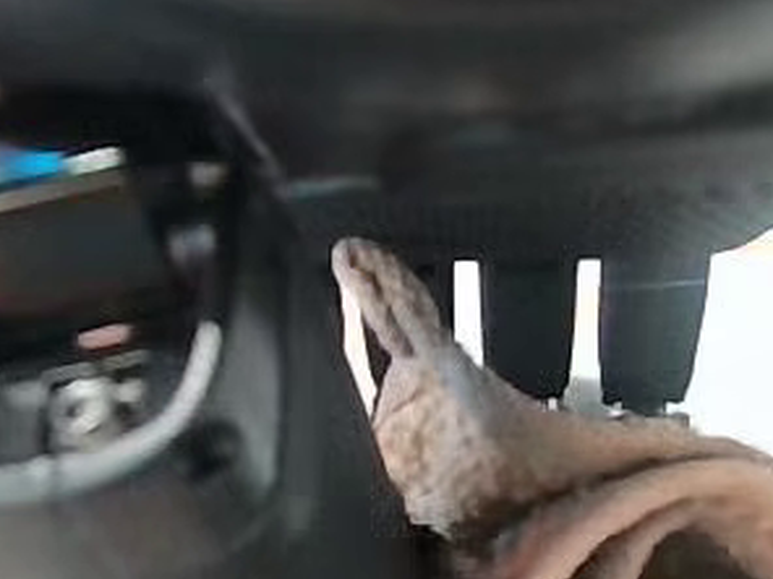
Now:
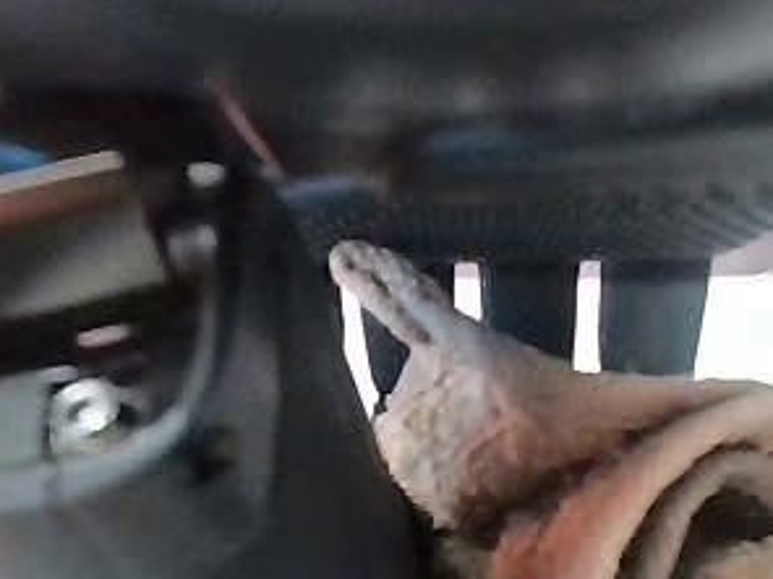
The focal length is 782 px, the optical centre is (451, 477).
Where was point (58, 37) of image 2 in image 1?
on the gripper
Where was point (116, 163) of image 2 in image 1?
on the gripper
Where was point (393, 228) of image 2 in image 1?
on the gripper
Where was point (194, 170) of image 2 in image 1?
on the gripper
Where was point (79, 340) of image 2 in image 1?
on the gripper
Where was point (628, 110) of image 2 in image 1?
on the gripper
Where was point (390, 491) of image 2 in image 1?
on the gripper
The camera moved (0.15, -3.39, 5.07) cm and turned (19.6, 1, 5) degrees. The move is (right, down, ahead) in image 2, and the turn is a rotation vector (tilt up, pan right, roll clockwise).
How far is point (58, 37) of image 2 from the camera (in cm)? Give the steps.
Match in image 1: it moves with the camera, so can't triangulate
Depth ~ 4.7 cm
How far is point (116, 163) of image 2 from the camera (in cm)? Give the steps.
Match in image 1: it moves with the camera, so can't triangulate
Depth ~ 5.0 cm
